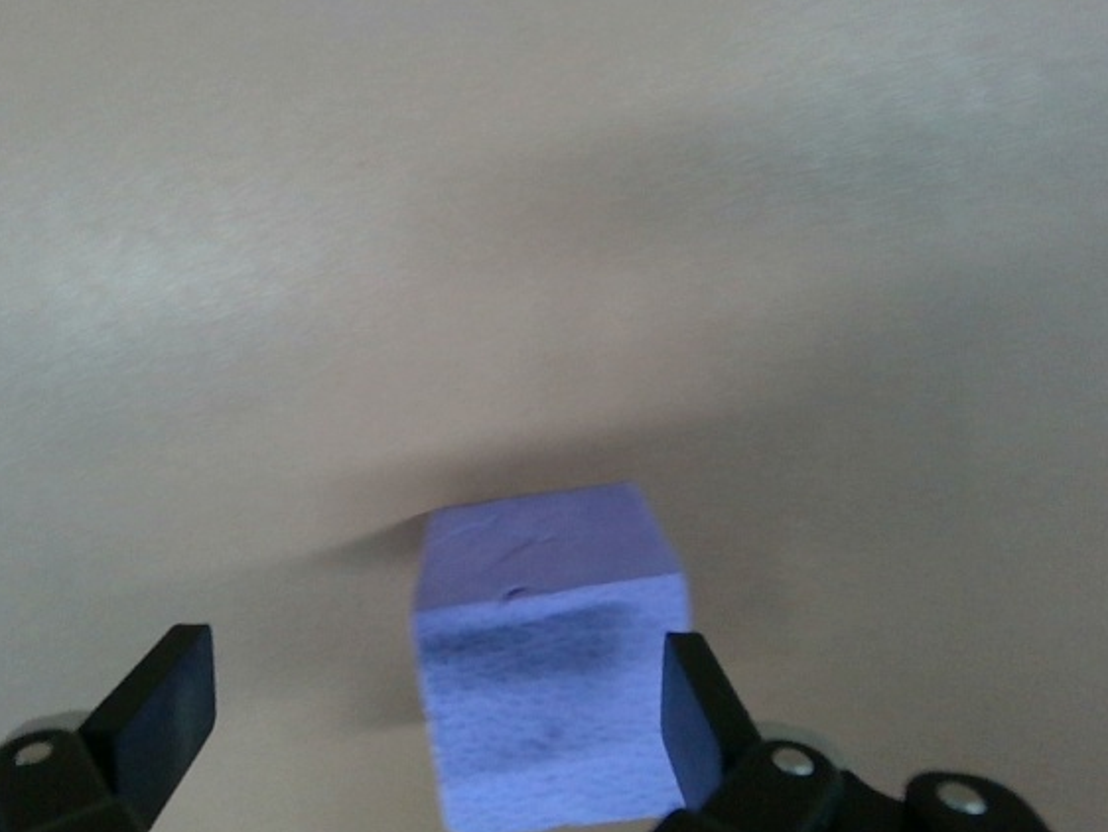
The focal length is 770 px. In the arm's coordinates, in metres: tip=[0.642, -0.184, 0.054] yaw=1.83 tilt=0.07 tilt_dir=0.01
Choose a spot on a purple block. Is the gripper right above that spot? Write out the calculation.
Purple block: pixel (553, 594)
Going straight down, the gripper lands at: (439, 670)
Offset right in the image ~ 0.024 m
Offset up in the image ~ 0.020 m
Image right, in the arm's axes = (cos(yaw), sin(yaw)) = (cos(1.83), sin(1.83)) = (-0.256, 0.967)
Image up, in the arm's axes = (-sin(yaw), cos(yaw)) = (-0.967, -0.256)
Move = offset right * image right + offset up * image up = 0.024 * (-0.256, 0.967) + 0.020 * (-0.967, -0.256) = (-0.025, 0.018) m
New position = tip + move = (0.642, -0.184) + (-0.025, 0.018) = (0.617, -0.166) m
Distance to move = sqrt((-0.025)**2 + 0.018**2) = 0.031 m
Lined up (within 0.02 m)? 0.031 >= 0.02, so no
